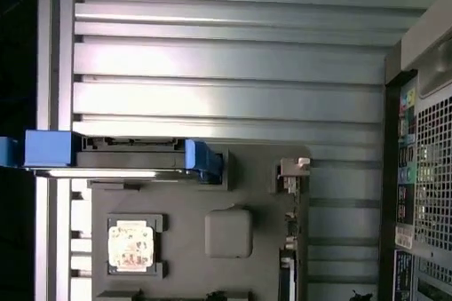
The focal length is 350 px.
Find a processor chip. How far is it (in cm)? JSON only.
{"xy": [130, 238], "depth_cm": 33.4}
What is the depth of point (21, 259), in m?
1.195
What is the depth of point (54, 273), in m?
0.360
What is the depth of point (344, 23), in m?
0.353
